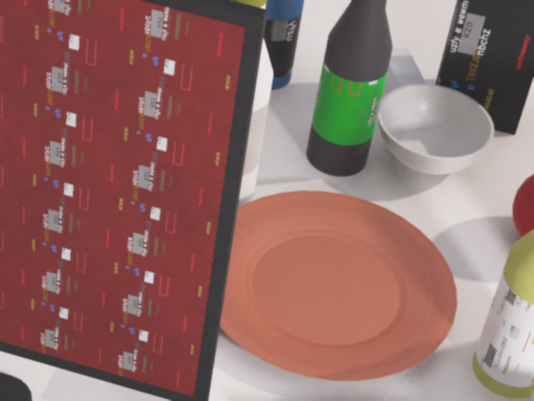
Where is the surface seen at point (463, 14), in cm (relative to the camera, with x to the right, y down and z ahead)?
(18.9, -17.8, 132.9)

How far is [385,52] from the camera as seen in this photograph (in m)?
1.243

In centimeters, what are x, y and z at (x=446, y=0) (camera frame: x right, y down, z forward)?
(20.5, -22.8, 157.8)

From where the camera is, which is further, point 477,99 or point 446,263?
point 477,99

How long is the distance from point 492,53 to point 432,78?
0.402 ft

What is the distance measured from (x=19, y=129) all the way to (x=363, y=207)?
1.766ft

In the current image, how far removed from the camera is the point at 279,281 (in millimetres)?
1210

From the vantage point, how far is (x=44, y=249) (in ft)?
2.807

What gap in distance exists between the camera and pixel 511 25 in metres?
1.326

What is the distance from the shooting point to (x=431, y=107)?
138.9 cm

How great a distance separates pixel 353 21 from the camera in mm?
1226

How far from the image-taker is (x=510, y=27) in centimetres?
132.8

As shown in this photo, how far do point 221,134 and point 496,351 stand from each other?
45.2 cm

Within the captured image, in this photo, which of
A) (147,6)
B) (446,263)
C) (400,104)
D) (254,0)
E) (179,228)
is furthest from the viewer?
(400,104)

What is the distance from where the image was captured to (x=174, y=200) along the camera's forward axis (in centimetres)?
80.1

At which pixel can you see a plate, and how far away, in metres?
(335, 286), 1.214 metres

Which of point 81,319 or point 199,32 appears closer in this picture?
point 199,32

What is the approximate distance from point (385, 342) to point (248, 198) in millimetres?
203
